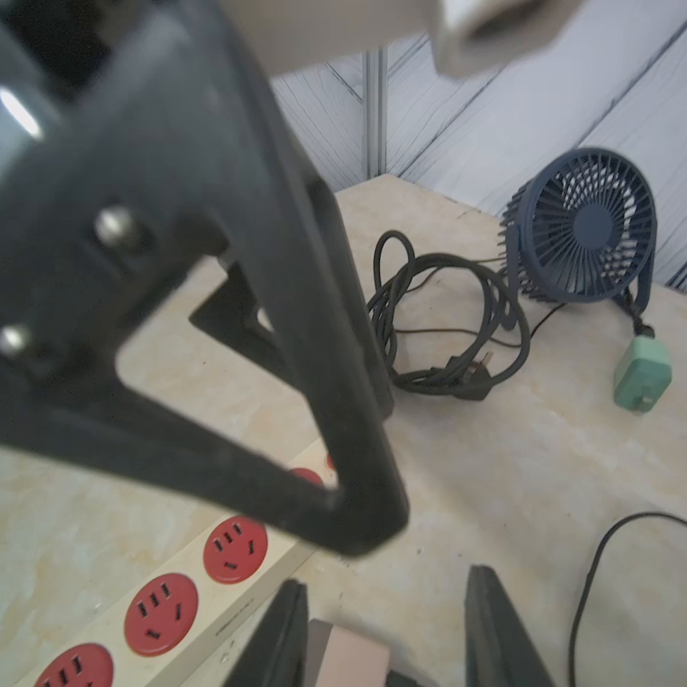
Question: Turned a quarter turn clockwise, would the power strip at <143, 623> sit above the dark blue fan at <578, 225> in the picture?
Answer: yes

Question: Suppose two copies of the green adapter at <643, 373> slid sideways at the same speed in opposite directions. Which way, right or left, is the one that exits the photo last going?
Answer: left

Question: Treated as a south-up map, would the dark blue fan at <578, 225> lie to the south of the power strip at <143, 623>?
Answer: yes

Question: Suppose the picture is mirrored left-to-right. Is the green adapter at <643, 373> then to the left or right of the power strip at <143, 623>?
Answer: left

Question: In top-left-origin pixel coordinates, would checking whether the y of the dark blue fan at <578, 225> is below the y of the power strip at <143, 623> numerically return true?
Answer: yes

Question: If the dark blue fan at <578, 225> were shoved to the right across the picture, would it head toward the edge or the middle?
Answer: the edge

